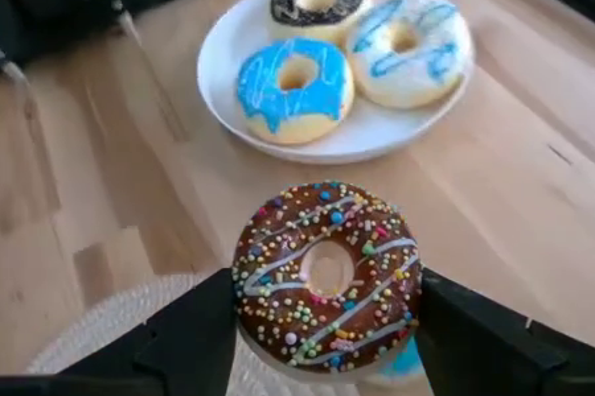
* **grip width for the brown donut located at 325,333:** 42 mm
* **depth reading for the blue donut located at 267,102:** 280 mm
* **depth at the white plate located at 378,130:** 284 mm
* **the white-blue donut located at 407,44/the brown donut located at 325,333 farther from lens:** the white-blue donut
